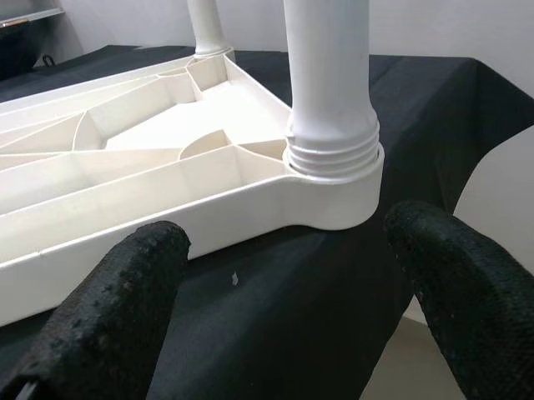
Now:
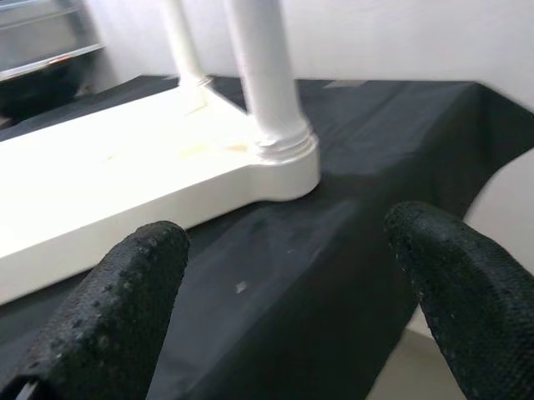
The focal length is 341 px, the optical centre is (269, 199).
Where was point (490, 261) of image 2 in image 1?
on the gripper
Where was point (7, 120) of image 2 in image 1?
out of view
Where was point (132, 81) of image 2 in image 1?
[99, 51]
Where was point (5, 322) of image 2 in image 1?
out of view
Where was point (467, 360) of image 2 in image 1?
on the gripper
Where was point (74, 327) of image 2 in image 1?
on the gripper
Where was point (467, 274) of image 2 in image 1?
on the gripper
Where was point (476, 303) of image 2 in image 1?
on the gripper
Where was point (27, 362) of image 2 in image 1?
on the gripper
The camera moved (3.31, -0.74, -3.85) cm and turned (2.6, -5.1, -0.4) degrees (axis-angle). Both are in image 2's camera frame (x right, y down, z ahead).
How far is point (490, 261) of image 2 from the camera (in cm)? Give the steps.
Same point in image 1: it moves with the camera, so can't triangulate
Depth ≈ 6.5 cm
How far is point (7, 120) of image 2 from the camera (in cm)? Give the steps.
Same point in image 1: out of view, so can't triangulate
Depth ≈ 89.0 cm
